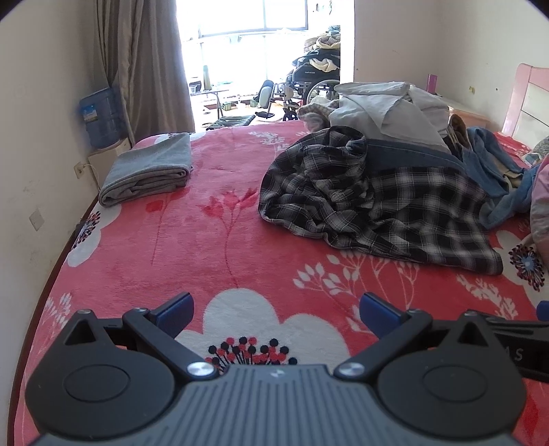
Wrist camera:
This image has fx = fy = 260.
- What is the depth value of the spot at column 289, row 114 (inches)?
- ~92.9 inches
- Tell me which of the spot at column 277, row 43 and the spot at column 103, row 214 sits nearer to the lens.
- the spot at column 103, row 214
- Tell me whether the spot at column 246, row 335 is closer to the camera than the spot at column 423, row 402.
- no
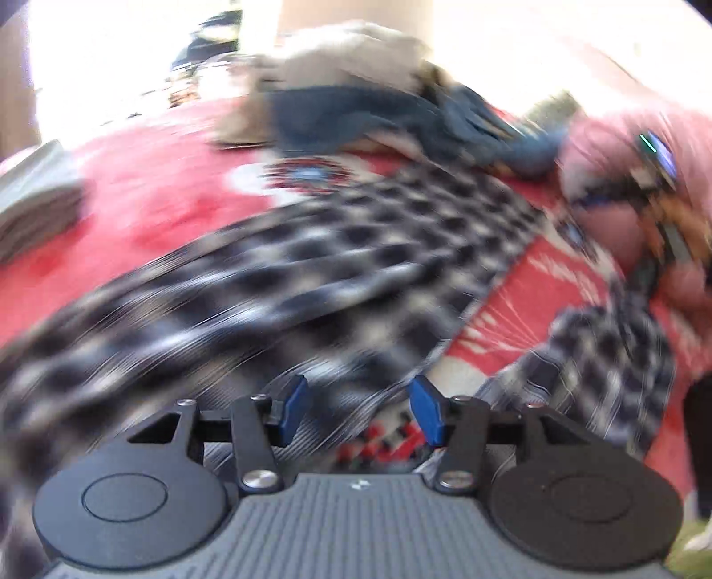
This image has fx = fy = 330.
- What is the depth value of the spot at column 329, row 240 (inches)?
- ~13.4 inches
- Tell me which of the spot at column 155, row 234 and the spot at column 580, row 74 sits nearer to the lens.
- the spot at column 155, row 234
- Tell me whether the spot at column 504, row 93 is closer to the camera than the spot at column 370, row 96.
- no
